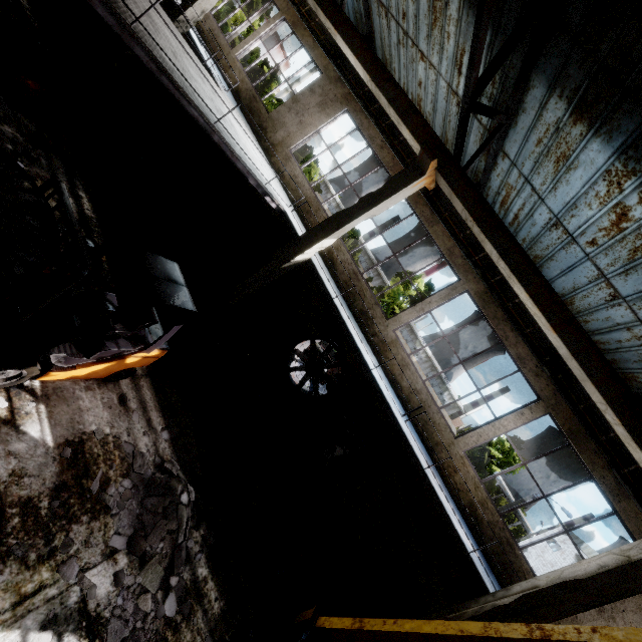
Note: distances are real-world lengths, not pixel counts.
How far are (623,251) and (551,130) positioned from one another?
8.97 ft

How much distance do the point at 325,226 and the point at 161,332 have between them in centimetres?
469

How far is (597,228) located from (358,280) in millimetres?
6270

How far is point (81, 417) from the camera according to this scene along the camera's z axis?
5.25m

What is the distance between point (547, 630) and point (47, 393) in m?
8.60

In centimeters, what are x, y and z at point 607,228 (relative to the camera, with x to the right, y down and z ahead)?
(561, -182, 629)

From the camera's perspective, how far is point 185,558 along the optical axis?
545 cm

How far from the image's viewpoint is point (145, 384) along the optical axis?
22.3 feet

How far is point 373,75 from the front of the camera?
8523mm

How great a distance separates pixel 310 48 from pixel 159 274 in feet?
43.2

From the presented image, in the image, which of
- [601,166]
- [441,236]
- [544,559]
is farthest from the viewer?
[544,559]

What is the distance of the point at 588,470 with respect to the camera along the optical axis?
8.55m

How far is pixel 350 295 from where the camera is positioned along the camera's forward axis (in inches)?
435

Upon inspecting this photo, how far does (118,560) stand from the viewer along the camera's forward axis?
4672 mm

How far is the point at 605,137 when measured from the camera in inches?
210

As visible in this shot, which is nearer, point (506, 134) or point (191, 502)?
point (191, 502)

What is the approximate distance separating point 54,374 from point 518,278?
28.3ft

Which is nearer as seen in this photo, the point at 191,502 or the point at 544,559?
the point at 191,502

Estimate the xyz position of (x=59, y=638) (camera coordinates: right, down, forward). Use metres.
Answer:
(-3.03, 3.68, 3.72)

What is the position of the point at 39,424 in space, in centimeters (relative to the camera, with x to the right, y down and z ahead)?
(-408, 151, 466)

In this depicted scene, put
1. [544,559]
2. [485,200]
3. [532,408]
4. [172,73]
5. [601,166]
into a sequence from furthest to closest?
[544,559], [532,408], [485,200], [601,166], [172,73]

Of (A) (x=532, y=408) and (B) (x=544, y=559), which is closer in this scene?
(A) (x=532, y=408)

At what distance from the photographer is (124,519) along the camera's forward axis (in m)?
5.02
